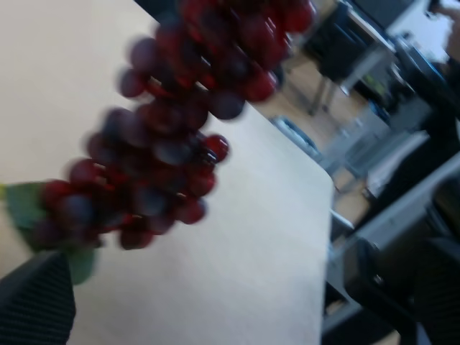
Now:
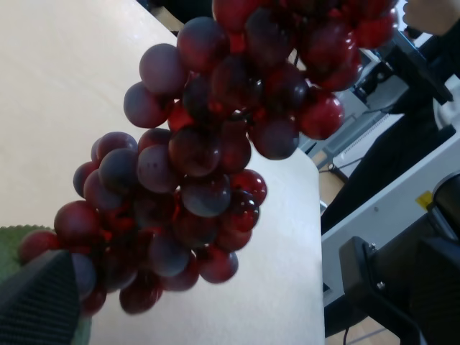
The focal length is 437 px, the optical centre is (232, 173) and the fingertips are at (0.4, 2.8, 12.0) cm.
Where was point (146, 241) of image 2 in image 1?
[132, 187]
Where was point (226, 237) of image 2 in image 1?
[193, 185]
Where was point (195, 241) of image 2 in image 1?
[167, 186]
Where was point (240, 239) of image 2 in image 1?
[205, 186]
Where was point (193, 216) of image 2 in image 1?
[164, 165]
